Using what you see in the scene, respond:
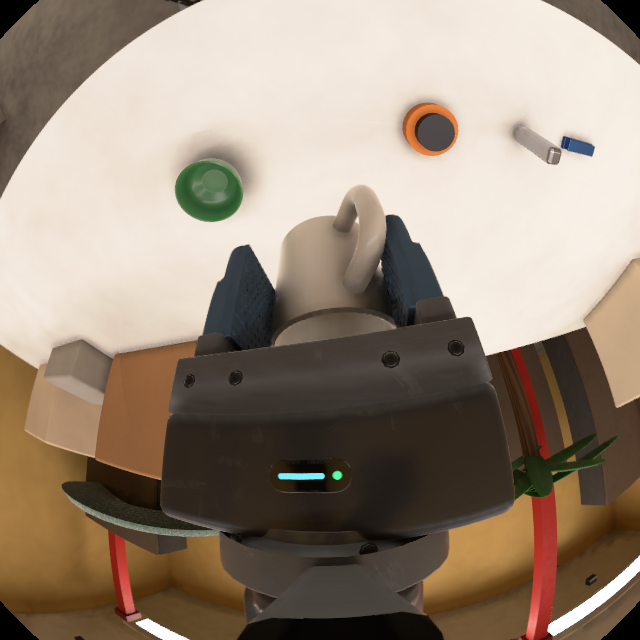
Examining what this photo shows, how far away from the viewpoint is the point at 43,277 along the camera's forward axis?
0.400 m

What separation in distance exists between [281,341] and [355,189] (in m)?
0.089

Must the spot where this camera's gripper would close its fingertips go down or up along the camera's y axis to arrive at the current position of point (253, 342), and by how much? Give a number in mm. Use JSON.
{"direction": "down", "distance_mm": 41}

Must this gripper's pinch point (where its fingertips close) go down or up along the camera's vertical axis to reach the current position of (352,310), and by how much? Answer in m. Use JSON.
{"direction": "down", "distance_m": 0.028}

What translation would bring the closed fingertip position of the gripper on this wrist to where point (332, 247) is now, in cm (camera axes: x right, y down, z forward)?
(0.6, -0.6, 0.2)

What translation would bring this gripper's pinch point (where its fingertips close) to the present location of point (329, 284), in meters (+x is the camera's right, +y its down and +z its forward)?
(0.004, 0.016, -0.012)

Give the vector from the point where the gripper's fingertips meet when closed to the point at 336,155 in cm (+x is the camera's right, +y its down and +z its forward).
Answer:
(2.3, -19.9, 18.2)

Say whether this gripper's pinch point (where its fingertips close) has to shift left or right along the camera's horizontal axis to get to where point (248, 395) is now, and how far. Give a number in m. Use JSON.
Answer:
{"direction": "left", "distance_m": 0.020}

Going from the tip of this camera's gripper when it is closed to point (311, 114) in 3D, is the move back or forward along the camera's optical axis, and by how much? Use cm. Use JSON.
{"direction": "forward", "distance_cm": 12.8}

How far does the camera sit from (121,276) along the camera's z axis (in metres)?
0.459

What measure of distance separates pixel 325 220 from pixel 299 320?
6.9cm

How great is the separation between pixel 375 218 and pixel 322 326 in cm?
9.9

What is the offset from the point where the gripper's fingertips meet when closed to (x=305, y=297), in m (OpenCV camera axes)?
(-0.007, 0.022, -0.013)

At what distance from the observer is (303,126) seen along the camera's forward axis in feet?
0.886

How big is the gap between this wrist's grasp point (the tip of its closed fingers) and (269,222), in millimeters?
316

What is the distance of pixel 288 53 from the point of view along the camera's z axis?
0.595 ft

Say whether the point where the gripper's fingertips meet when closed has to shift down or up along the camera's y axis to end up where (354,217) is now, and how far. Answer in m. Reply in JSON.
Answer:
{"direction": "up", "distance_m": 0.022}

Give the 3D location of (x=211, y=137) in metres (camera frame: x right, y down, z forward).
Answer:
(-0.147, -0.248, 0.265)

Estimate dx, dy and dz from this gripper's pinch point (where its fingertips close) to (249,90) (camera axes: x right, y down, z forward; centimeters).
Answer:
(-8.7, -25.1, 9.1)

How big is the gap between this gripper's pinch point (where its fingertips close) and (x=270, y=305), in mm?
36
